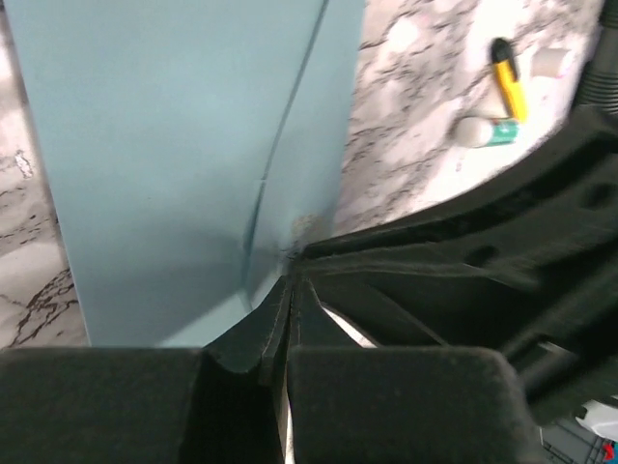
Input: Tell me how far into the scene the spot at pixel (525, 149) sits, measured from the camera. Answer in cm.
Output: Roughly 36 centimetres
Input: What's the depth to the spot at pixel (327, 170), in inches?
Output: Roughly 6 inches
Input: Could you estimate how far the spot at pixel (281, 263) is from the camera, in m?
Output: Roughly 0.17 metres
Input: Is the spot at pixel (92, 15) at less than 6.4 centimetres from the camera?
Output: No
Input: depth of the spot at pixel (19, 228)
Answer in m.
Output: Roughly 0.09 metres
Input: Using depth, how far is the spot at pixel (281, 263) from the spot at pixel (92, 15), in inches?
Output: Roughly 4 inches
